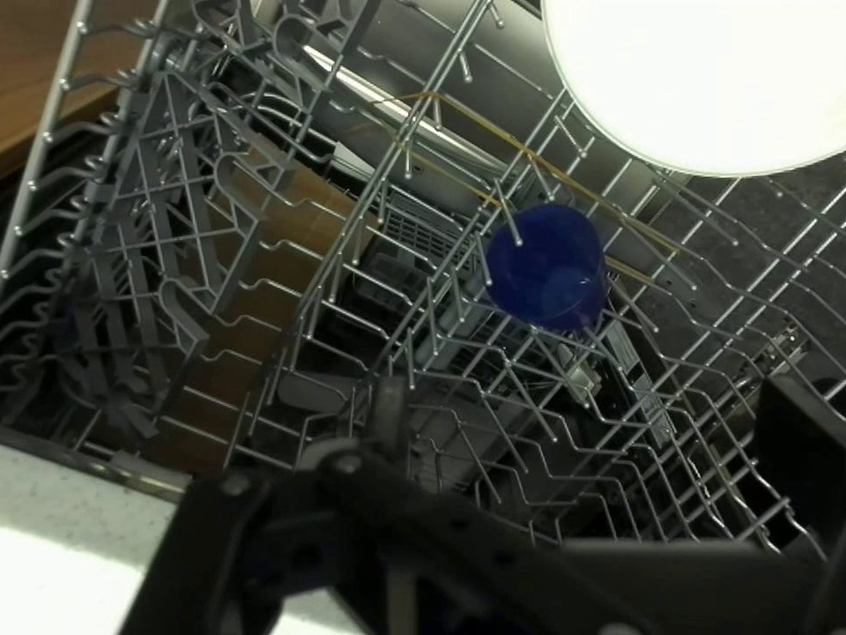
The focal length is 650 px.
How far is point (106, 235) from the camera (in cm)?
34.1
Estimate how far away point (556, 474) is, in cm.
58.4
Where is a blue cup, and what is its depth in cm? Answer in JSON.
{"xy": [545, 265], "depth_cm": 41.1}
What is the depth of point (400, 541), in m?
0.091
